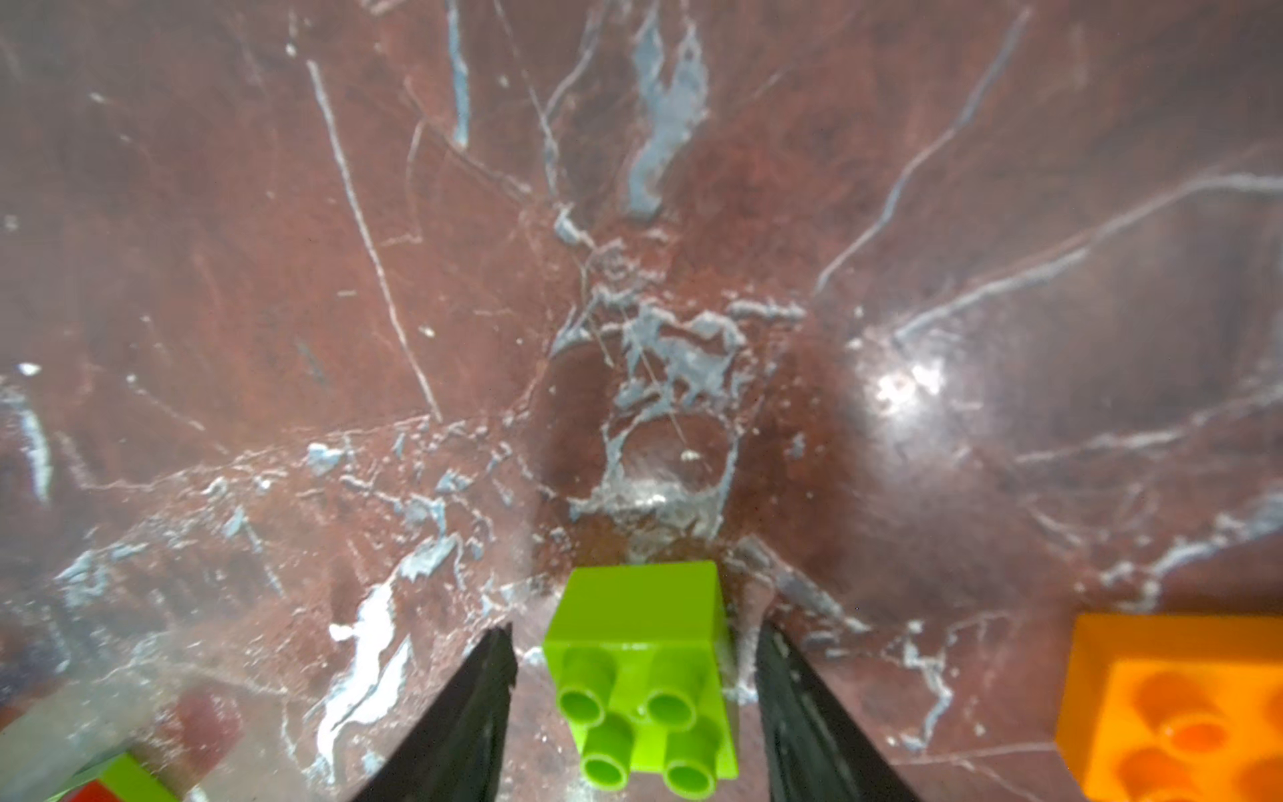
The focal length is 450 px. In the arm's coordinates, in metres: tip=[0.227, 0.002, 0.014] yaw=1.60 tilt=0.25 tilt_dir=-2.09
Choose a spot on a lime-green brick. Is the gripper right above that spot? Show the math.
Lime-green brick: at (639, 655)
Where the gripper would land: (633, 650)
Gap right in the image ≈ 0.003 m
Gap up in the image ≈ 0.012 m
Image right, in the arm's axes = (cos(yaw), sin(yaw)) = (cos(1.60), sin(1.60)) = (-0.029, 1.000)
Image up, in the arm's axes = (-sin(yaw), cos(yaw)) = (-1.000, -0.029)
Move = gap right × image right + gap up × image up = 0.003 × (-0.029, 1.000) + 0.012 × (-1.000, -0.029) = (-0.012, 0.003) m
New position = tip + move = (0.227, 0.002) + (-0.012, 0.003) = (0.215, 0.005) m
Distance to move = √((-0.012)² + 0.003²) = 0.012 m
Lined up (within 0.02 m)? 0.012 < 0.02, so yes
